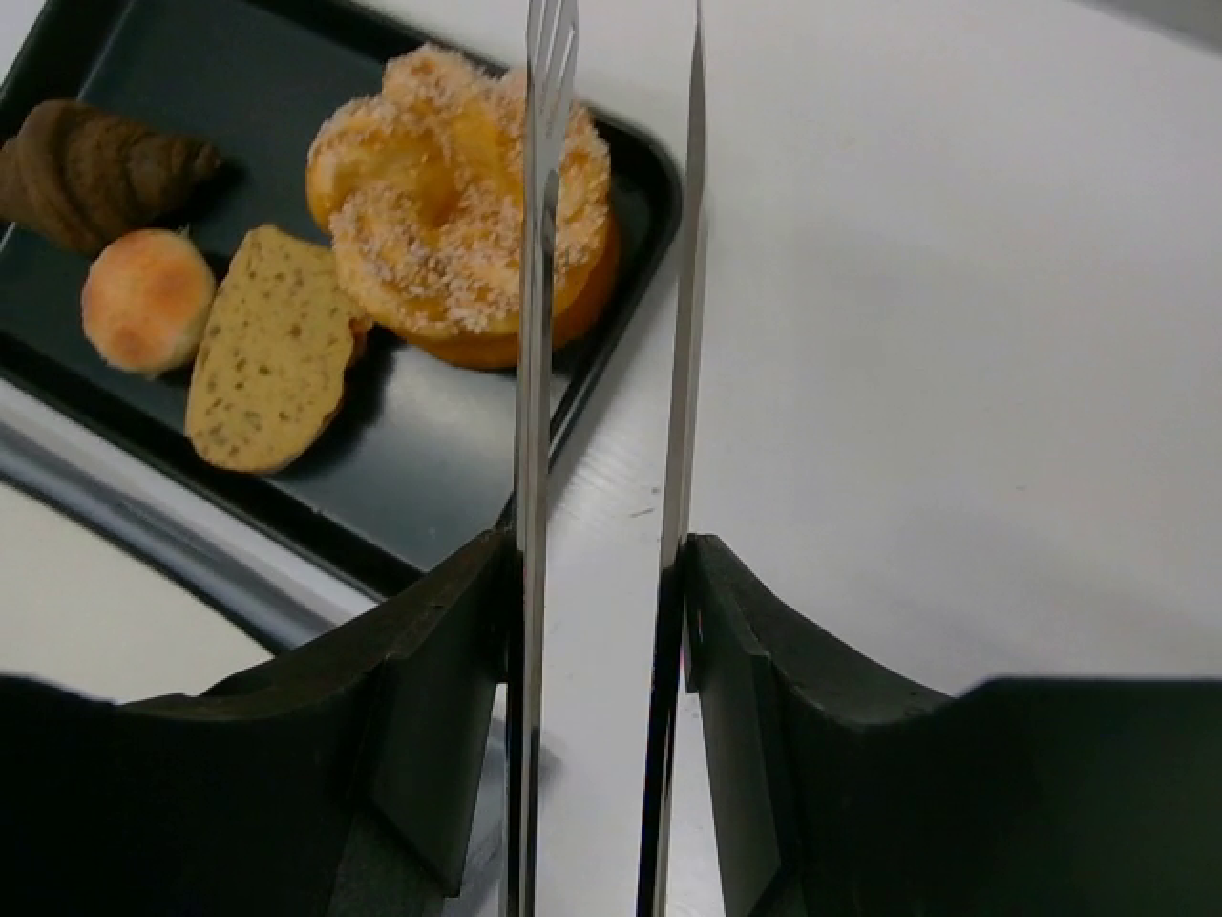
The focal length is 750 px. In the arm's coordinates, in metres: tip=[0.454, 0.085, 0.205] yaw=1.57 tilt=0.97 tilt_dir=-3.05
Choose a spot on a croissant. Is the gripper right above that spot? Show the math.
Croissant: pixel (90, 176)
Spot straight below the gripper: (669, 535)
Error right in the image ≈ -0.264 m
Error up in the image ≈ 0.163 m
Image right, in the arm's axes = (cos(yaw), sin(yaw)) = (cos(1.57), sin(1.57)) = (0.001, 1.000)
Image up, in the arm's axes = (-sin(yaw), cos(yaw)) = (-1.000, 0.001)
Move = error right × image right + error up × image up = -0.264 × (0.001, 1.000) + 0.163 × (-1.000, 0.001) = (-0.163, -0.264) m
New position = tip + move = (0.454, 0.085) + (-0.163, -0.264) = (0.291, -0.179) m
Length of the move = √((-0.163)² + (-0.264)²) = 0.310 m
Lined up (within 0.02 m)? 0.310 ≥ 0.02, so no
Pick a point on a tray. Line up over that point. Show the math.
Tray: pixel (409, 472)
Spot straight below the gripper: (669, 535)
Error right in the image ≈ -0.125 m
Error up in the image ≈ 0.029 m
Image right, in the arm's axes = (cos(yaw), sin(yaw)) = (cos(1.57), sin(1.57)) = (0.001, 1.000)
Image up, in the arm's axes = (-sin(yaw), cos(yaw)) = (-1.000, 0.001)
Move = error right × image right + error up × image up = -0.125 × (0.001, 1.000) + 0.029 × (-1.000, 0.001) = (-0.029, -0.125) m
New position = tip + move = (0.454, 0.085) + (-0.029, -0.125) = (0.425, -0.040) m
Length of the move = √((-0.029)² + (-0.125)²) = 0.128 m
Lined up before moving (within 0.02 m)? 0.128 ≥ 0.02, so no
